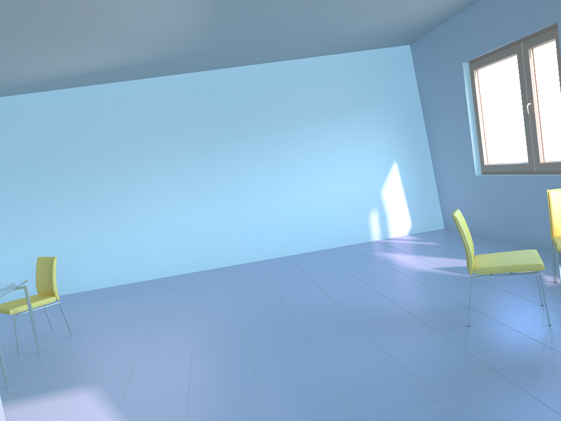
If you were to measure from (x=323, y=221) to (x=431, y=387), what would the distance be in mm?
4002

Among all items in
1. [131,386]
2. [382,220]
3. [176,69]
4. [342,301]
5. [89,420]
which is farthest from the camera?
[382,220]

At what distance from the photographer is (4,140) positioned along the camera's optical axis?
585 cm

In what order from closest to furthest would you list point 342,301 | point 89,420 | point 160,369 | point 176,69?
1. point 89,420
2. point 160,369
3. point 342,301
4. point 176,69

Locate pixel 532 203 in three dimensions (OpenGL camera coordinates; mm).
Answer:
(2401, 70, -4624)

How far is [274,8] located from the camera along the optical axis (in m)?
4.15

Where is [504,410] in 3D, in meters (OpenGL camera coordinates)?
(0.96, -0.86, -2.08)

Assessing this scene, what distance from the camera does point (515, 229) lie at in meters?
4.95

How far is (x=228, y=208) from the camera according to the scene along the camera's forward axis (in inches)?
243

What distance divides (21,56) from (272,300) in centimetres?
315

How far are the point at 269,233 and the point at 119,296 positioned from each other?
77.5 inches

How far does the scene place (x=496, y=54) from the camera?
4.88 m

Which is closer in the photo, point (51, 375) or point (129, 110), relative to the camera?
point (51, 375)

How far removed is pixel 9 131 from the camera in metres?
5.84

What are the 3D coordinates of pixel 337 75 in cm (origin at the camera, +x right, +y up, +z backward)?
(76, 178, -642)

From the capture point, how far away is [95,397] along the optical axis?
287cm

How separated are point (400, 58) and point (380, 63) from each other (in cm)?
29

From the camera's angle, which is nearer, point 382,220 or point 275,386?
point 275,386

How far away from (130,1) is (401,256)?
3.58 meters

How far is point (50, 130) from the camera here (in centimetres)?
590

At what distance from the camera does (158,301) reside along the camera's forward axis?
4.96 metres

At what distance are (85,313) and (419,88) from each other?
494 cm

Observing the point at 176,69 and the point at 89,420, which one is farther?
the point at 176,69
